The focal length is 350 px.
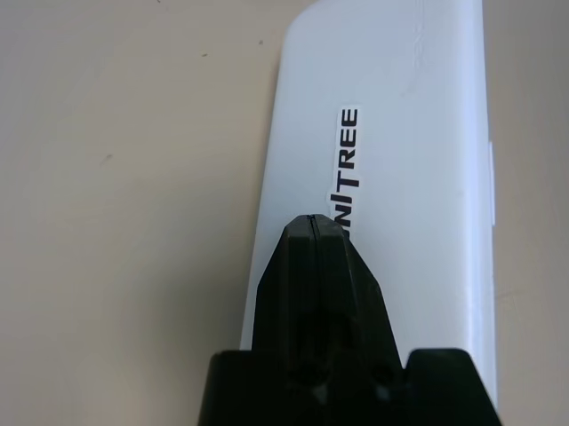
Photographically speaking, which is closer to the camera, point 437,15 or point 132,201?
point 437,15

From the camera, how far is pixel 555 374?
5.13 inches

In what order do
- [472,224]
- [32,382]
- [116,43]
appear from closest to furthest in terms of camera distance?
[472,224]
[32,382]
[116,43]

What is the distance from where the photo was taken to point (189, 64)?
18.9 cm

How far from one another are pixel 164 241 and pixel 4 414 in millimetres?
91

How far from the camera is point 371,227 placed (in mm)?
113

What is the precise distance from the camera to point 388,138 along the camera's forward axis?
120mm

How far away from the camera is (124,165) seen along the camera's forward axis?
17.5 cm

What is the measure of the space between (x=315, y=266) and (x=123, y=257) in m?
0.116

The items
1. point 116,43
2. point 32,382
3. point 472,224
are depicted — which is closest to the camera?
point 472,224

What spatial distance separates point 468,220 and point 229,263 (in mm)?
98

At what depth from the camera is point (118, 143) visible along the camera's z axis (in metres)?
0.179

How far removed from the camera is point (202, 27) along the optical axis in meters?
0.194

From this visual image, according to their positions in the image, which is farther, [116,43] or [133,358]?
[116,43]

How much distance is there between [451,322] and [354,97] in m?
0.084

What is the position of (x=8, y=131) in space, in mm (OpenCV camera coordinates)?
(-145, -43, 182)

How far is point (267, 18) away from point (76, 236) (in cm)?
15.1

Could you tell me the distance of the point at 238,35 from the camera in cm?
19.1

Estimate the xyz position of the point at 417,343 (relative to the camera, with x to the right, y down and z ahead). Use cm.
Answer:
(3.8, 3.8, 10.1)

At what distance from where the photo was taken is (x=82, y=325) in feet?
0.504

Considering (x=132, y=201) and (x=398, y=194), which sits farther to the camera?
(x=132, y=201)

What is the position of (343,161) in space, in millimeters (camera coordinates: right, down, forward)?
(21, -19, 125)

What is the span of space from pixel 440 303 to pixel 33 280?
0.172 m
